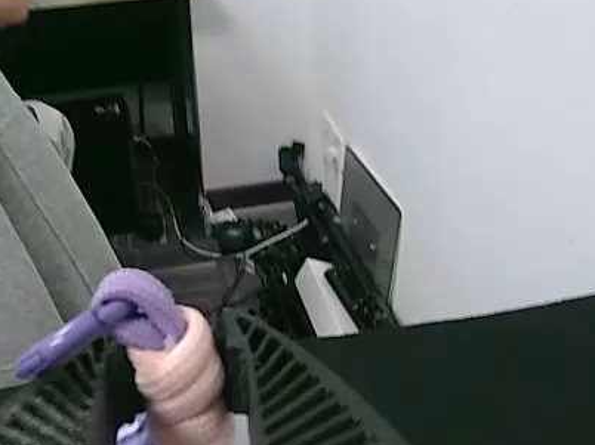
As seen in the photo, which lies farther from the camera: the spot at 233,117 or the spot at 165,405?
The spot at 233,117
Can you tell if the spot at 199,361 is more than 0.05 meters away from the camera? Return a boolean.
True
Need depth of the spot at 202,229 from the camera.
1.78 meters
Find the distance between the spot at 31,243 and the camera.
0.59 meters
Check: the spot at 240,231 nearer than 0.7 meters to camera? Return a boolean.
False
